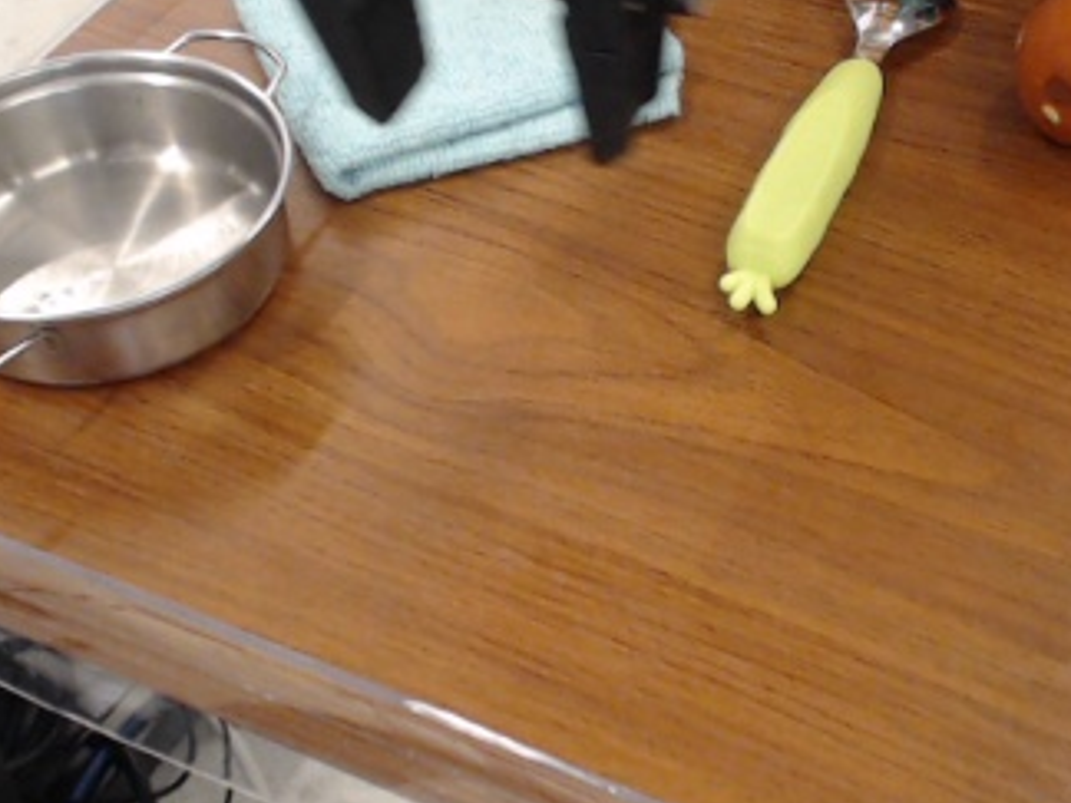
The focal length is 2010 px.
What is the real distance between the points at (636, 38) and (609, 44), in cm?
0.6
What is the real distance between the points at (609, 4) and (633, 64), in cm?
1.6
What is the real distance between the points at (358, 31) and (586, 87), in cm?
5.4
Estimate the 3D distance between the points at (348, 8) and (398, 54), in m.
0.03
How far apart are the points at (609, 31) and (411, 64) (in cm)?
7.4
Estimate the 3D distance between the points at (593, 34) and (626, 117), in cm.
2.3
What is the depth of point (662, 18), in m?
0.43
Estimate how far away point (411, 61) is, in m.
0.46
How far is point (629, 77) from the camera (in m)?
0.41
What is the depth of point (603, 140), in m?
0.43
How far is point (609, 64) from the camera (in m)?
0.41
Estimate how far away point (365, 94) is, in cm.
44.5
